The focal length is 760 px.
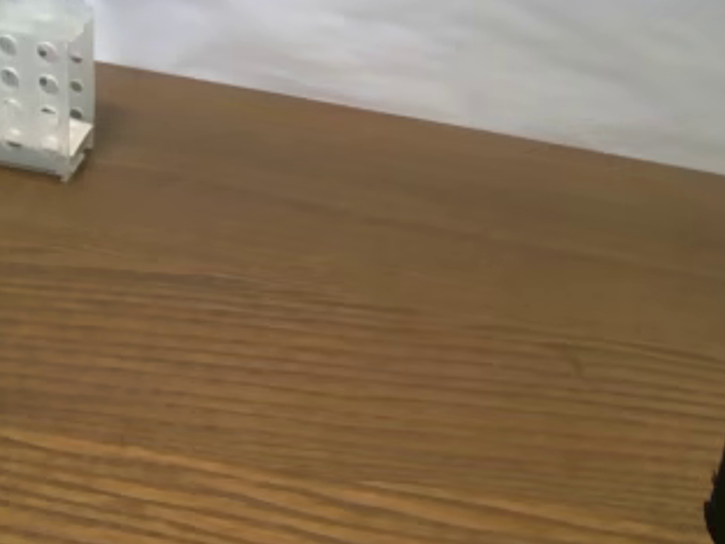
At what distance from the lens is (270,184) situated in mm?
495

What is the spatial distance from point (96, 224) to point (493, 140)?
33.3cm

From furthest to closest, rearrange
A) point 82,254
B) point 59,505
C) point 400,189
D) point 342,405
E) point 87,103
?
point 400,189 → point 87,103 → point 82,254 → point 342,405 → point 59,505

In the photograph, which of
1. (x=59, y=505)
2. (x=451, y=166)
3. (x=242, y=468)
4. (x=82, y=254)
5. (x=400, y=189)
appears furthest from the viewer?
(x=451, y=166)

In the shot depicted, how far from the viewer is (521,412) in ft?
1.197

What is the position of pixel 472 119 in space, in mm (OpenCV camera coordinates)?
(91, -127, 631)

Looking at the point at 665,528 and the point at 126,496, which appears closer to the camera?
the point at 126,496

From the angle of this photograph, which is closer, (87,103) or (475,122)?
(87,103)

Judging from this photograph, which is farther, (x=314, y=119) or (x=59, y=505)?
(x=314, y=119)

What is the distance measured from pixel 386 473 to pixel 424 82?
0.381m

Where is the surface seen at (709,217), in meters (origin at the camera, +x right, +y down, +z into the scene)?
(0.263, -0.042, 0.582)

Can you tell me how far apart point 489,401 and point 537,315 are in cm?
8.5

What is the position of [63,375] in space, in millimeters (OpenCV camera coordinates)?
(-129, 45, 327)

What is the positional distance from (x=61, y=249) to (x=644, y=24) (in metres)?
0.454

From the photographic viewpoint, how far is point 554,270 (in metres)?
0.475

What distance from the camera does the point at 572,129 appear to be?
633 mm

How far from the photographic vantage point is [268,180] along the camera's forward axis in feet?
1.643

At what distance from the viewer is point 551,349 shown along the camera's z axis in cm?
40.8

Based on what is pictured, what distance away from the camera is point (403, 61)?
604 millimetres

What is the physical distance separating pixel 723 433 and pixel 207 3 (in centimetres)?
45.8

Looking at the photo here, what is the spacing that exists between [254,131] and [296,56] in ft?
0.290

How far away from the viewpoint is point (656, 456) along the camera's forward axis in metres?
0.358

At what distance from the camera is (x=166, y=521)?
279mm
